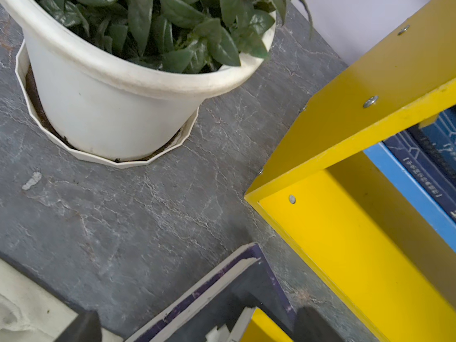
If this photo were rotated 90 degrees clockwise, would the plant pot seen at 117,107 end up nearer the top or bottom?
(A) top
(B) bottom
A
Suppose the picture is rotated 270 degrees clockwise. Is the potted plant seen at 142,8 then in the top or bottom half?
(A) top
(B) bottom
B
